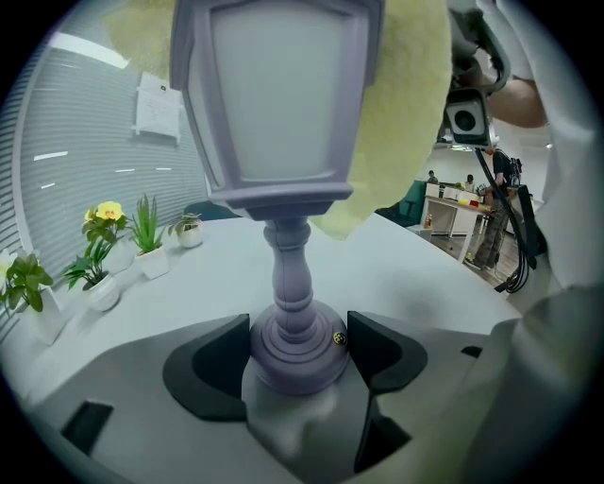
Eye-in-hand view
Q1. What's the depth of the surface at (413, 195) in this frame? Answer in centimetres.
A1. 178.2

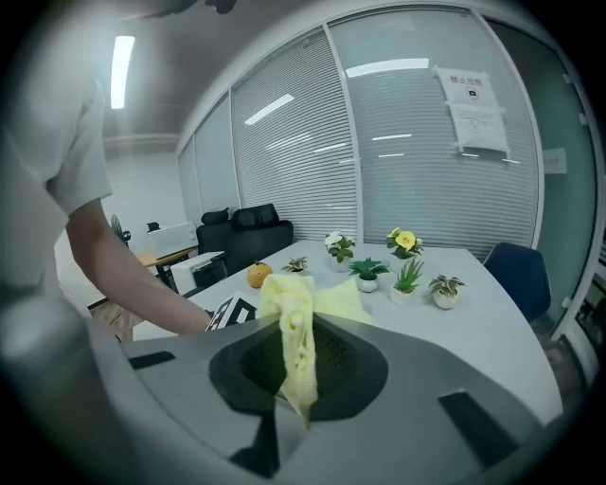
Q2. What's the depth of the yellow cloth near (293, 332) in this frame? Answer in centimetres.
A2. 9.1

